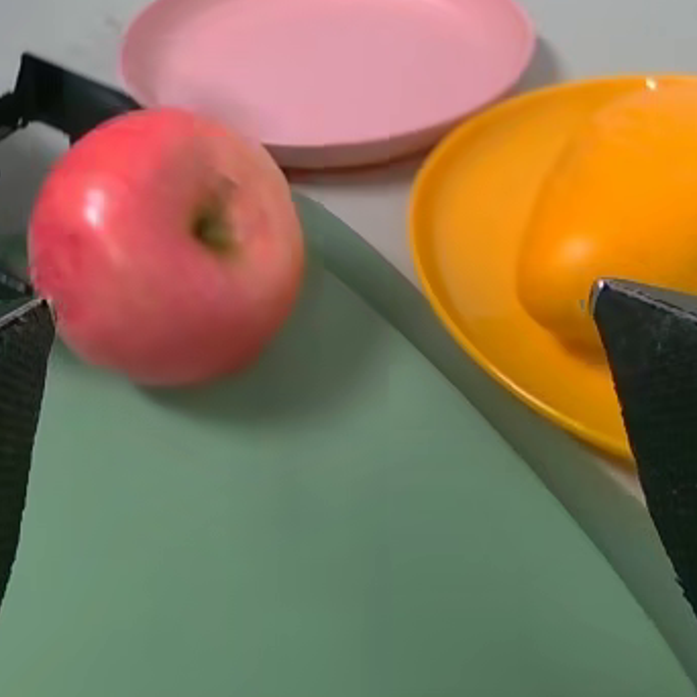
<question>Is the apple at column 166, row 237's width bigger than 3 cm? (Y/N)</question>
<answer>Y</answer>
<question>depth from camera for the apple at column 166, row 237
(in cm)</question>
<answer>About 21 cm.</answer>
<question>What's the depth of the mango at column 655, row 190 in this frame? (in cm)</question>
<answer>Roughly 22 cm from the viewpoint.</answer>
